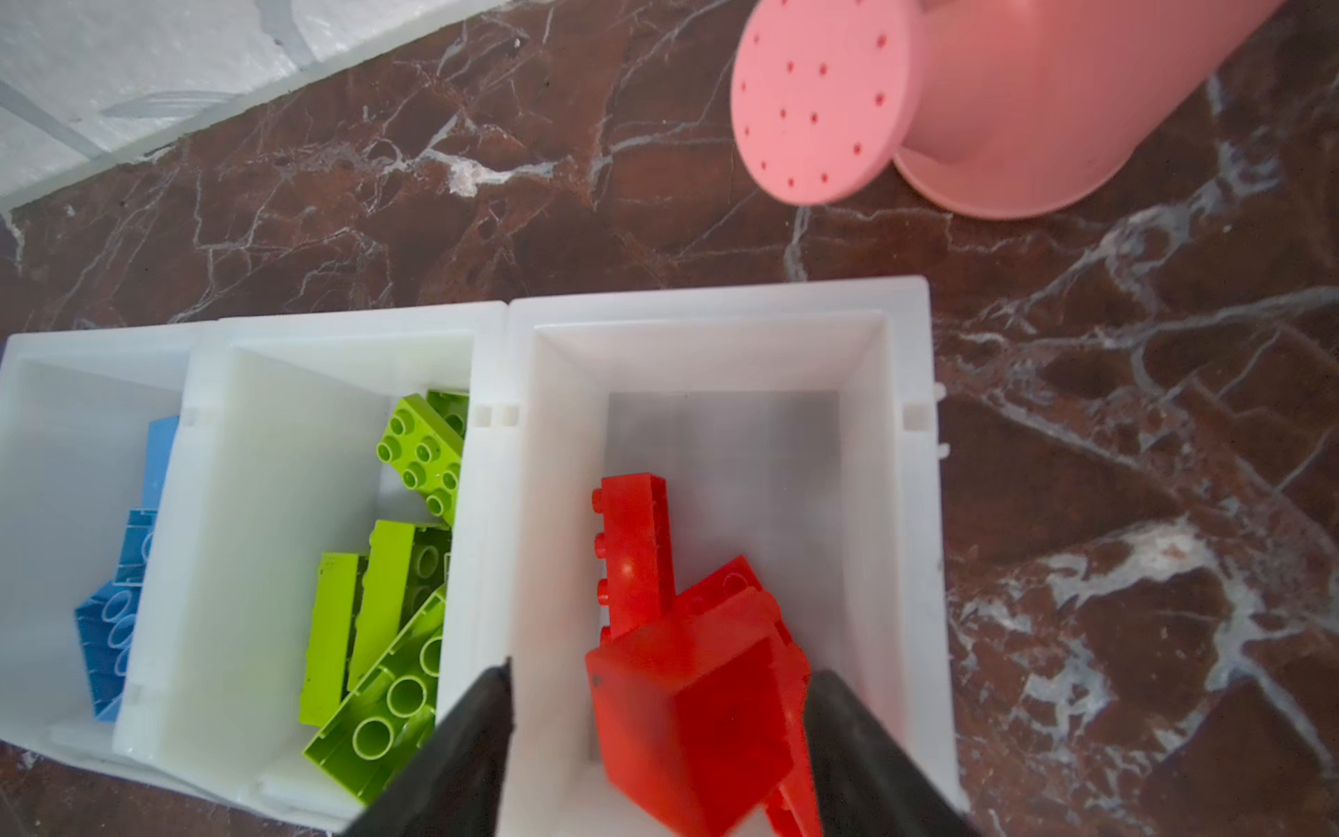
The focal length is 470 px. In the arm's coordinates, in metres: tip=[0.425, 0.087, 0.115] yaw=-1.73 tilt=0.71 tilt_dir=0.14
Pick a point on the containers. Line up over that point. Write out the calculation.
Containers: at (724, 304)
Where the gripper would land: (700, 619)
Error right in the picture ≈ 0.016 m
Error up in the picture ≈ 0.088 m
Picture right, in the arm's axes = (cos(yaw), sin(yaw)) = (cos(-1.73), sin(-1.73)) = (-0.159, -0.987)
Picture up, in the arm's axes = (-sin(yaw), cos(yaw)) = (0.987, -0.159)
Move = error right * picture right + error up * picture up = 0.016 * (-0.159, -0.987) + 0.088 * (0.987, -0.159) = (0.084, -0.030) m
New position = tip + move = (0.425, 0.087) + (0.084, -0.030) = (0.509, 0.057) m
Length of the move = sqrt(0.084^2 + (-0.030)^2) = 0.089 m
Lined up before the move (within 0.02 m)? 0.089 >= 0.02, so no
